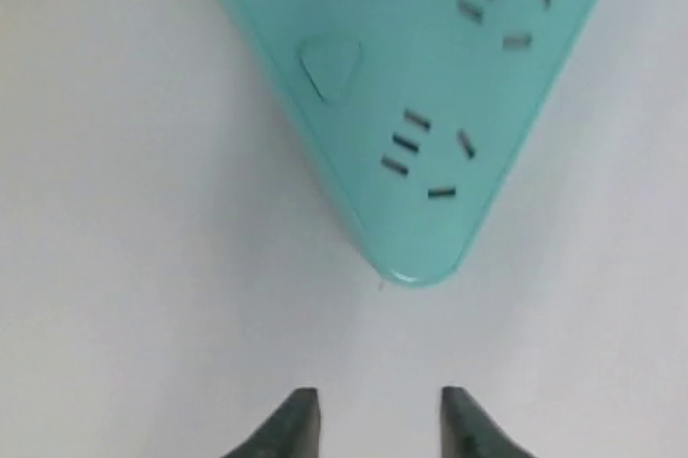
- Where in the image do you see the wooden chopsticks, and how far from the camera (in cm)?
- I'd need a view that shows the wooden chopsticks, and this one doesn't.
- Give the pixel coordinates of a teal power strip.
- (415, 77)
